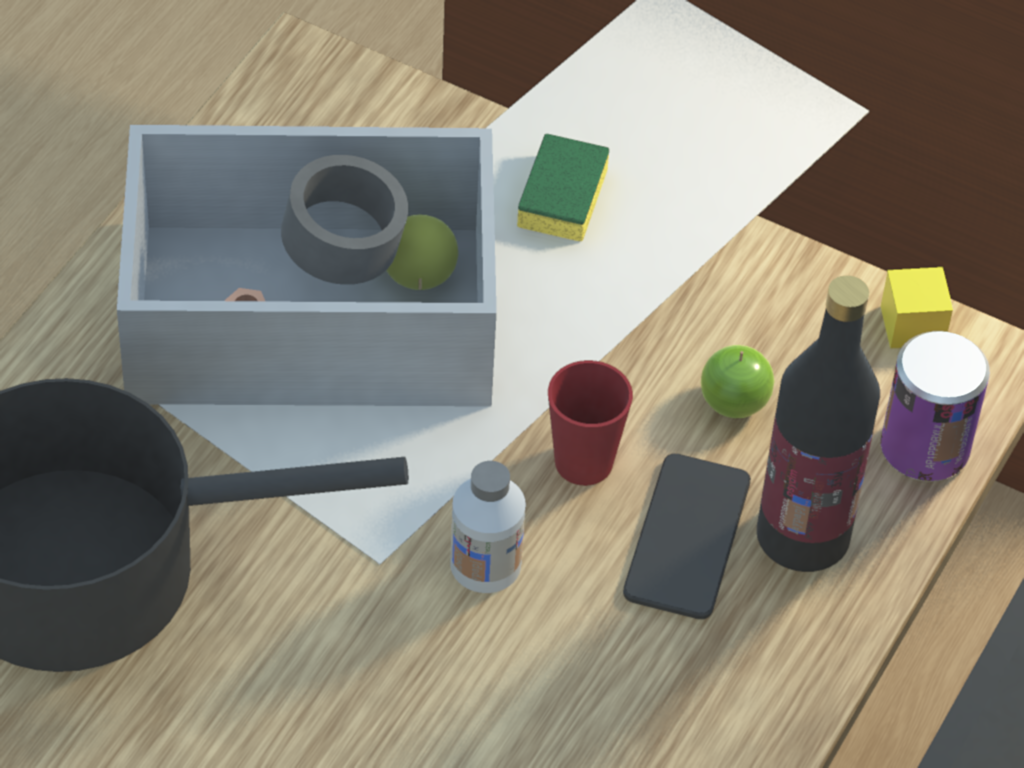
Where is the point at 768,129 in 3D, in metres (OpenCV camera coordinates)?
(0.228, -0.226, 2.836)

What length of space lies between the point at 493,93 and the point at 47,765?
1.177m

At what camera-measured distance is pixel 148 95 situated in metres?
3.695

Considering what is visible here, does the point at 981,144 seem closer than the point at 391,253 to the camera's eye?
No

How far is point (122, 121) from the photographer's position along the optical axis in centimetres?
366.8

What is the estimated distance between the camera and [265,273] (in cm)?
270.5

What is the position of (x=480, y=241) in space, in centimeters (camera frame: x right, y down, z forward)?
(-2.6, -11.7, 262.8)

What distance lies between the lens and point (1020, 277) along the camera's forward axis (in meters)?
3.153

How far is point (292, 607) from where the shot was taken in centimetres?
249.9

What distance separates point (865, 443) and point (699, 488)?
0.629ft

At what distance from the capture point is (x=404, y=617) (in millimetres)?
2497

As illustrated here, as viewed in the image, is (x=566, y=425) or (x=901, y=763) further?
(x=901, y=763)

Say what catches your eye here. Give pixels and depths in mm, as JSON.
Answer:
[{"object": "can", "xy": [934, 406], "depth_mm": 2520}]

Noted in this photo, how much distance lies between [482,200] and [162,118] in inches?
44.88

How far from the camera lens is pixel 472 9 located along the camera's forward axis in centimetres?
328.6

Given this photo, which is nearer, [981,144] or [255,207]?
[255,207]

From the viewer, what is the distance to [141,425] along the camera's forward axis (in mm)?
2496

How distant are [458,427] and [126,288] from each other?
0.295m
